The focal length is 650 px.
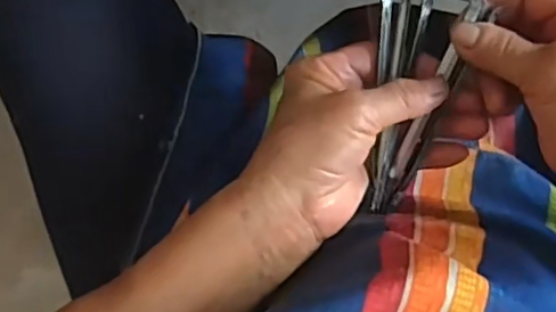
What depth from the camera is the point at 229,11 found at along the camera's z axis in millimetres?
970

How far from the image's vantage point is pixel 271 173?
0.32 meters

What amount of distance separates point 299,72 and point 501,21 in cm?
11.0

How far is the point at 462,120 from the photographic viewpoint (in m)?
0.36

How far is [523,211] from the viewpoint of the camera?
427mm

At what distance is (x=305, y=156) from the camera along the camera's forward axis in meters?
0.32

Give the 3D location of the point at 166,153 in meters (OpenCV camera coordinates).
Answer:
(-0.074, -0.003, 0.440)

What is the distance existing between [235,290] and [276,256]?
0.085 ft

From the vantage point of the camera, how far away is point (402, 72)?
35.4 cm

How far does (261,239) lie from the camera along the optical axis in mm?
322

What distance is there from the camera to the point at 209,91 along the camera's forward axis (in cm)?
47.6

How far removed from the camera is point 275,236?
0.33 meters

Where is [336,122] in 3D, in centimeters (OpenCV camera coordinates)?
(2.9, -1.7, 31.8)

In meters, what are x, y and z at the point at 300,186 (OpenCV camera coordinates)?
(0.011, 0.013, 0.318)
